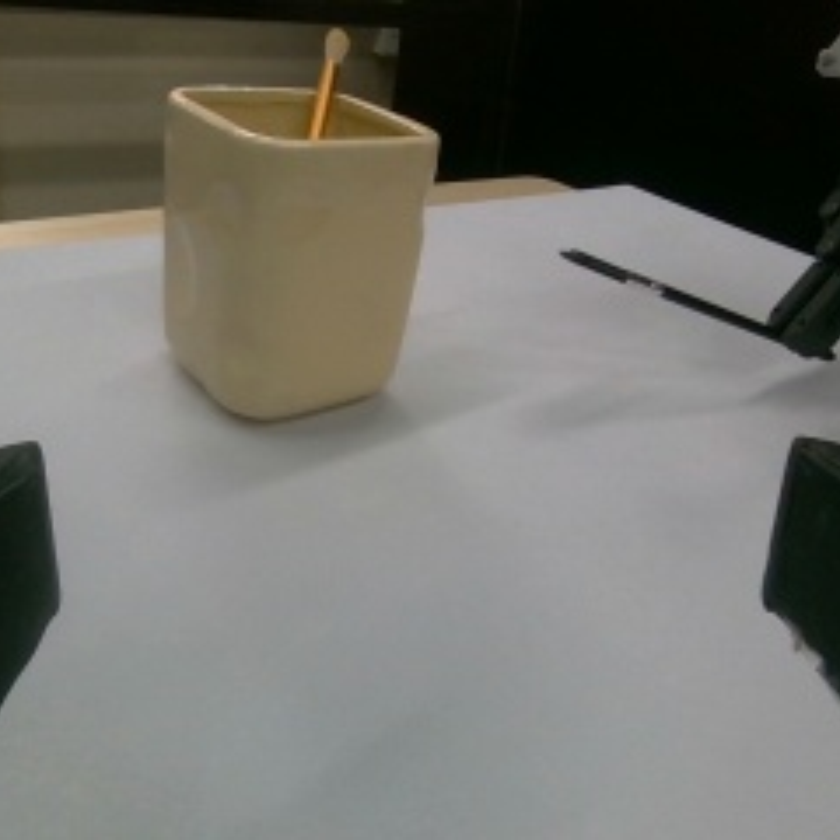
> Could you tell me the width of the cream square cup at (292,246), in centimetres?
In reality, the cream square cup at (292,246) is 9.6 centimetres wide.
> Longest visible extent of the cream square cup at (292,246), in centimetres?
The span of the cream square cup at (292,246) along its longest direction is 13.6 centimetres.
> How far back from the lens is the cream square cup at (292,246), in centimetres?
The cream square cup at (292,246) lies at roughly 25.1 centimetres from the camera.
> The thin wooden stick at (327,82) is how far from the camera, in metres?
Measured from the camera, the thin wooden stick at (327,82) is 0.306 metres away.
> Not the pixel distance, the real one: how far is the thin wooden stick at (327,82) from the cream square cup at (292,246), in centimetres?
Straight-line distance, the thin wooden stick at (327,82) to the cream square cup at (292,246): 9.7 centimetres.
